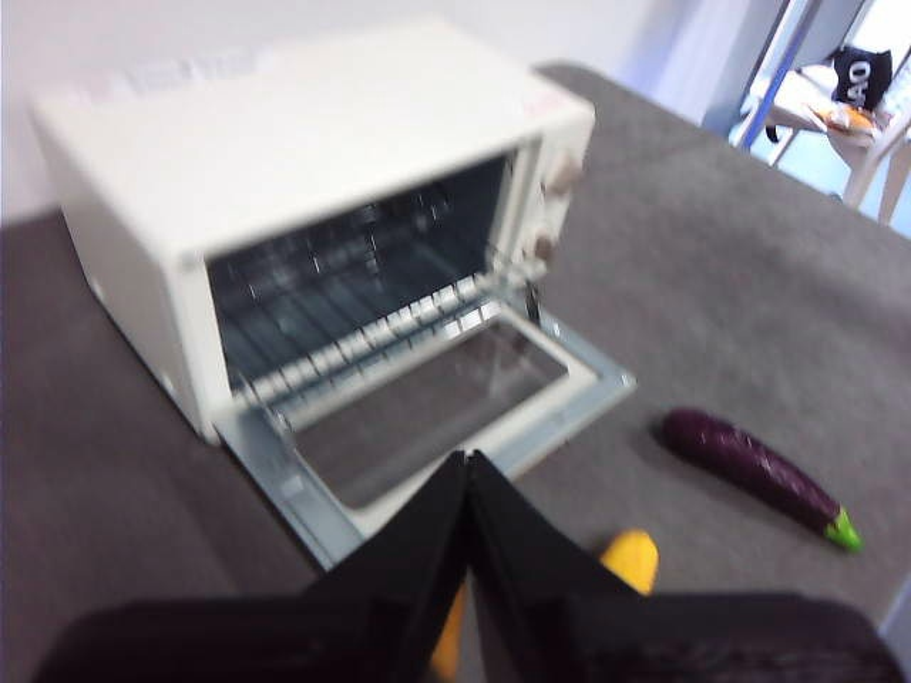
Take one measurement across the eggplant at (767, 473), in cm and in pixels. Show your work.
True span ≈ 3.6 cm
Opposite edges: (756, 494), (778, 454)
Apparent span = √((778 − 756)² + (494 − 454)²) = 46 px
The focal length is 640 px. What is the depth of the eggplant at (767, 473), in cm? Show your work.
Depth = focal length × true span / apparent span = 640 × 3.6 / 46 = 50.1 cm
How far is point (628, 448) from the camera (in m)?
0.549
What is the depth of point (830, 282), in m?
0.752
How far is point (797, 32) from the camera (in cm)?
116.2
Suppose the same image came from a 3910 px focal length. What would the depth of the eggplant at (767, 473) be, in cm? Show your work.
Depth = focal length × true span / apparent span = 3910 × 3.6 / 46 = 306.0 cm
